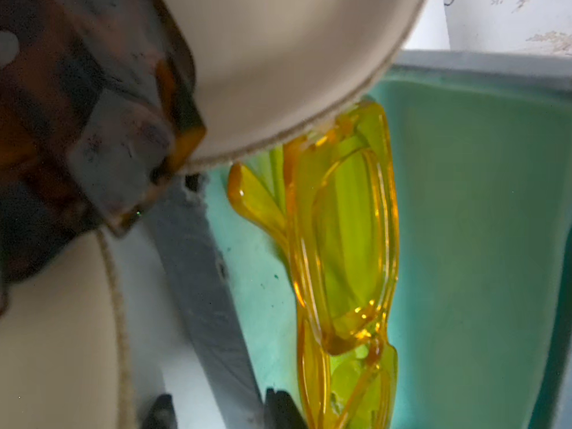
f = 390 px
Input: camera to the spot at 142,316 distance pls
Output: Estimated at 8.8 cm.
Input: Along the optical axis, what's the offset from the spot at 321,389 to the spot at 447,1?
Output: Around 17.4 cm deeper.
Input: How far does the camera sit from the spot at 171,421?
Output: About 8.5 cm from the camera.
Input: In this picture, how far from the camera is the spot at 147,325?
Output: About 9.0 cm.
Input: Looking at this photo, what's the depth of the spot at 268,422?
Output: I'd estimate 9.0 cm.
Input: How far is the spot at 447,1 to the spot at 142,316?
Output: ~31.6 cm
